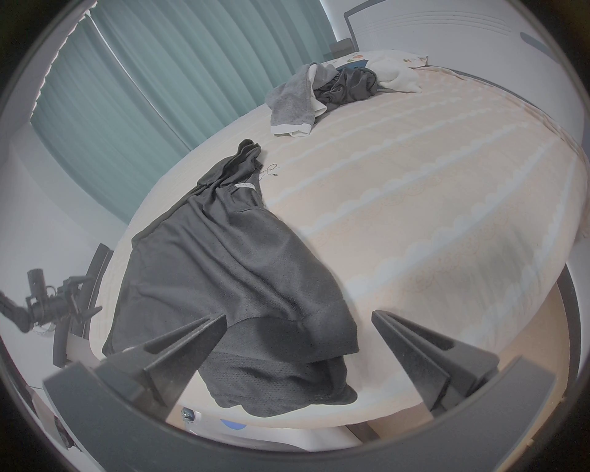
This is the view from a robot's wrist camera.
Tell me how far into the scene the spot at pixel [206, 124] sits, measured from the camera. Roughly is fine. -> 1.19 m
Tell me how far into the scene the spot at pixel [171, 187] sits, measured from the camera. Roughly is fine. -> 0.60 m
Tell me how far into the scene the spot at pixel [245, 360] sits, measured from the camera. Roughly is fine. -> 0.11 m
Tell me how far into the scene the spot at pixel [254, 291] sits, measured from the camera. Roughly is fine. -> 0.14 m
